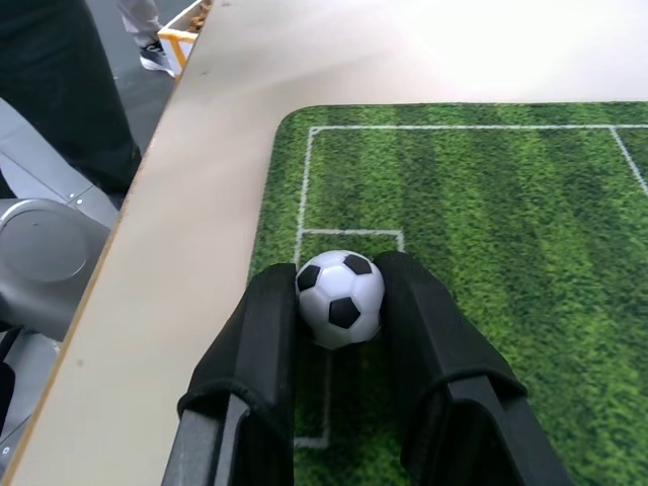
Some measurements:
**What's farther from the viewpoint: the tiny black-and-white soccer ball @ (340, 299) or pixel (145, 301)?**
pixel (145, 301)

**Is pixel (360, 164) nearer to the camera than pixel (280, 301), or the other way round?**
pixel (280, 301)

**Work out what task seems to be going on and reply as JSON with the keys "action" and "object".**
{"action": "gripping or placing", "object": "miniature soccer ball"}

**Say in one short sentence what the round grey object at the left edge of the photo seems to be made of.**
It seems to be made of metal.

**What distance is there between pixel (360, 164) and the tiny black-and-white soccer ball @ (340, 299) (cm)? A rough figure will do. Spell it out.**
six centimetres

**4 centimetres — is pixel (601, 450) closer than that to the camera? True or false?**
false

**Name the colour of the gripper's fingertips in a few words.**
Black

